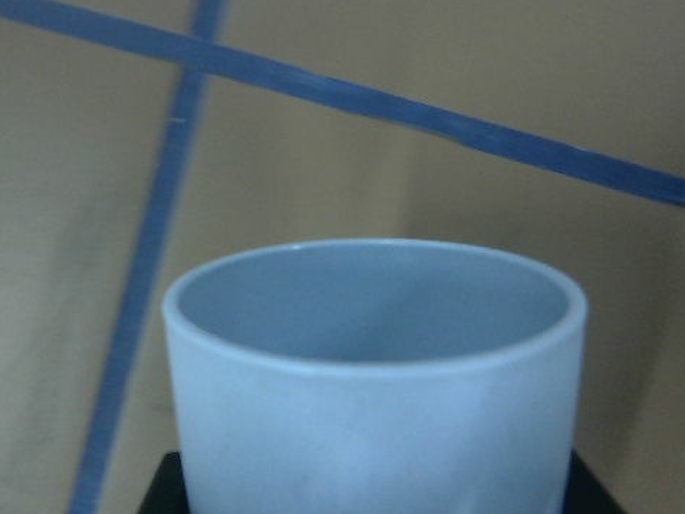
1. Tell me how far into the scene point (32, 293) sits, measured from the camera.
Somewhere near 219 mm.
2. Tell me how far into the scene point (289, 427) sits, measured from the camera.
Somewhere near 120 mm.
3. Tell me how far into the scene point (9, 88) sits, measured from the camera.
Somewhere near 212 mm.
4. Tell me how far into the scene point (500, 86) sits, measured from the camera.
Somewhere near 218 mm.
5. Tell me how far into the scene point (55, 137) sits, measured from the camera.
Somewhere near 214 mm.
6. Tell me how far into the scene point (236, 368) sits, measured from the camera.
Somewhere near 120 mm.
